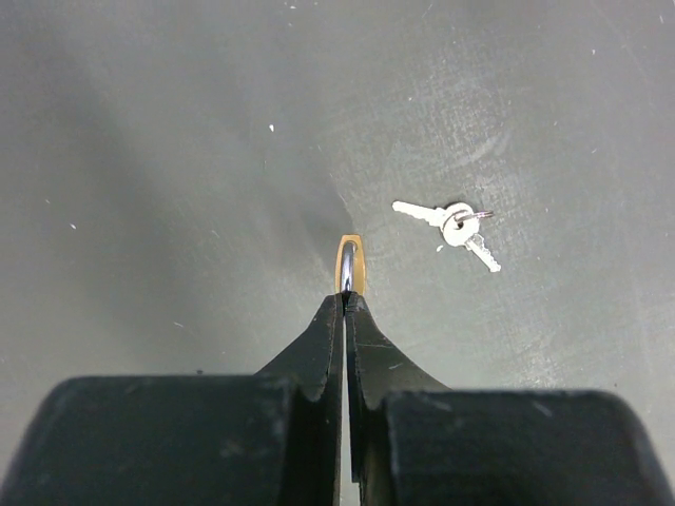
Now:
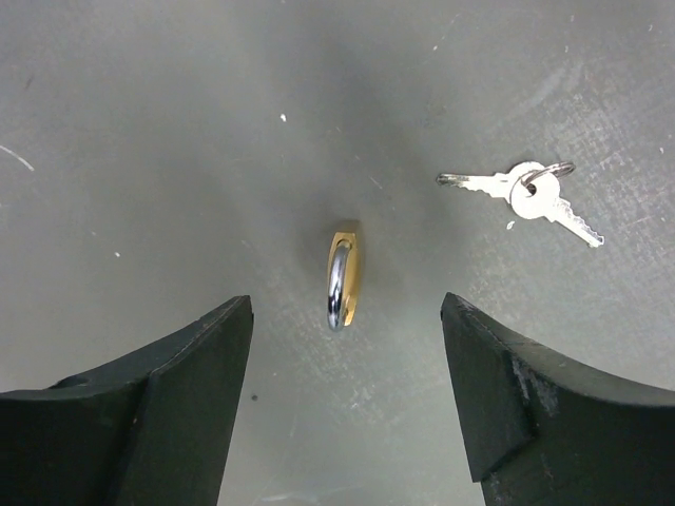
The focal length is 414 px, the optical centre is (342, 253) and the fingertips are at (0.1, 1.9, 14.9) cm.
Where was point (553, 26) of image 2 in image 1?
[496, 105]
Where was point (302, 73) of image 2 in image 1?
[295, 92]
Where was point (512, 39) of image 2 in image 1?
[466, 107]
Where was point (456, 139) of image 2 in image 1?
[412, 175]
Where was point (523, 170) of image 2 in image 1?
[456, 208]
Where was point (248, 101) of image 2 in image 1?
[240, 106]
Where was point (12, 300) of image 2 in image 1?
out of view
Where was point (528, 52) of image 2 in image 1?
[476, 119]
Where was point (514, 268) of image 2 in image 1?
[435, 281]
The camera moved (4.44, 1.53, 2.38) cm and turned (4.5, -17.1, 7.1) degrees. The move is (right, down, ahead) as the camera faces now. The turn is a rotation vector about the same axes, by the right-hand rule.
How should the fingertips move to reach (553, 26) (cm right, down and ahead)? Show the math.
In image 1: (496, 105)
Lens distortion: small
With the camera's turn undone = (496, 105) rotated by (-4.5, 17.1, -7.1) degrees = (630, 91)
Shift in x = 630 - 553 = 77 px
Pixels from centre = 630 - 342 = 288 px
Depth = (focal length · move right - pixels from centre · move ahead) / shift = (414 · 4.44 - 288 · 2.38) / 77 = (1838.16 - 685.44) / 77 = 1152.72 / 77 = 15.0 cm
Right of the camera ≈ 7.7 cm
Down from the camera ≈ -8.3 cm
Offset = (right, down, depth) - fingertips = (7.7, -8.3, 15.0) - (0.1, 1.9, 14.9) = (7.6, -10.2, 0.1) cm
If I closed now, would that point be between the fingertips? no
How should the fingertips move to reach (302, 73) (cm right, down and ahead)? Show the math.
In image 1: (295, 92)
Lens distortion: small
With the camera's turn undone = (295, 92) rotated by (-4.5, 17.1, -7.1) degrees = (402, 127)
Shift in x = 402 - 302 = 100 px
Pixels from centre = 402 - 342 = 60 px
Depth = (focal length · move right - pixels from centre · move ahead) / shift = (414 · 4.44 - 60 · 2.38) / 100 = (1838.16 - 142.8) / 100 = 1695.36 / 100 = 17.0 cm
Right of the camera = (x - centre x) · depth / focal length = (302 - 342) · 17.0 / 414 = -1.6 cm
Down from the camera = (y - centre y) · depth / focal length = (73 - 253) · 17.0 / 414 = -7.4 cm
Offset = (right, down, depth) - fingertips = (-1.6, -7.4, 17.0) - (0.1, 1.9, 14.9) = (-1.7, -9.3, 2.1) cm
If I closed now, would that point be between the fingertips? no
